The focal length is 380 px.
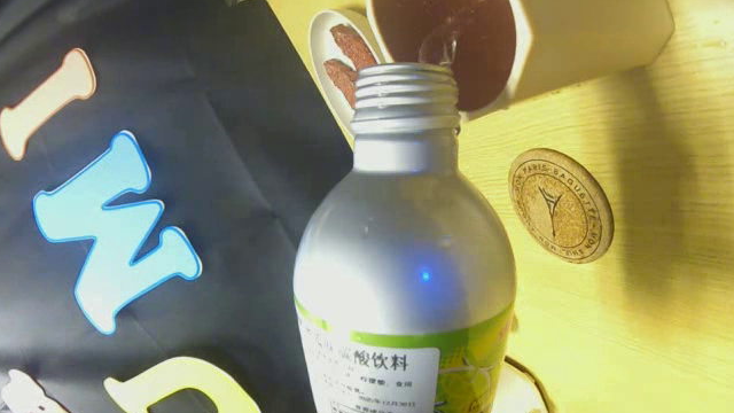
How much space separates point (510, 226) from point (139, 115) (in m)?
0.67

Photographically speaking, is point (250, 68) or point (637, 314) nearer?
point (637, 314)

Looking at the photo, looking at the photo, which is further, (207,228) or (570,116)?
(207,228)

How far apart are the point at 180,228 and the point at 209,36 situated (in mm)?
432

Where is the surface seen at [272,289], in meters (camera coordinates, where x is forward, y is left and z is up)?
(0.635, 0.170, -0.162)

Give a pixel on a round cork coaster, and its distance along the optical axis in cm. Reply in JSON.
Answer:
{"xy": [561, 204], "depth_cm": 25.9}

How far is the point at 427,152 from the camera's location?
0.284ft

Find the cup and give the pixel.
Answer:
(510, 12)

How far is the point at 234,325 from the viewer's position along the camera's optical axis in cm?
62.0

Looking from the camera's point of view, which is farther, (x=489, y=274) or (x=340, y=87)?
(x=340, y=87)

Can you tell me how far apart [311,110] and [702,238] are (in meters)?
0.62

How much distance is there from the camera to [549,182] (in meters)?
0.26

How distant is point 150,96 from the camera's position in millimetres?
605

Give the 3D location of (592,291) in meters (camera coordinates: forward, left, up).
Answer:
(0.273, -0.193, -0.077)

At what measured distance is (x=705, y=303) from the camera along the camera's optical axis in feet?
0.53

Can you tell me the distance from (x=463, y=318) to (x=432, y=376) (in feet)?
0.06

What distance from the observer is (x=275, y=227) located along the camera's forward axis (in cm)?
64.1

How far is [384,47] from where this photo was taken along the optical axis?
0.15 metres

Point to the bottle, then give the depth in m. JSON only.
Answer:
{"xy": [405, 310], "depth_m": 0.074}

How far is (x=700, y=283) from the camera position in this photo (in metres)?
0.16
